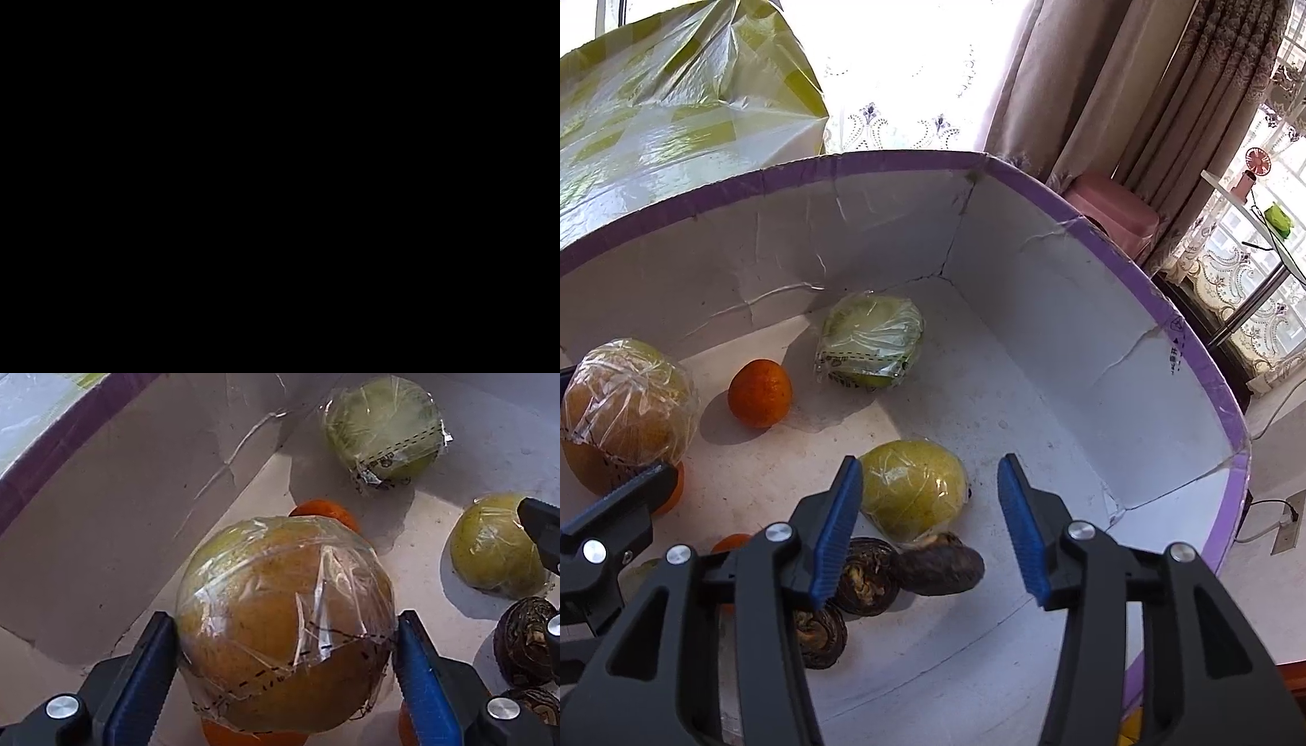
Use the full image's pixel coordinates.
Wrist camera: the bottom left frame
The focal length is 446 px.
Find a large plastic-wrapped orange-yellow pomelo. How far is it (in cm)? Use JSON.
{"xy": [286, 624], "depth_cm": 9.7}
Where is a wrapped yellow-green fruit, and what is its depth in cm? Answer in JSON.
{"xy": [492, 548], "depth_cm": 19.8}
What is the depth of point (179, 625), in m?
0.110
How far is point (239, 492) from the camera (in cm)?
24.7
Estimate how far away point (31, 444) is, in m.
0.120
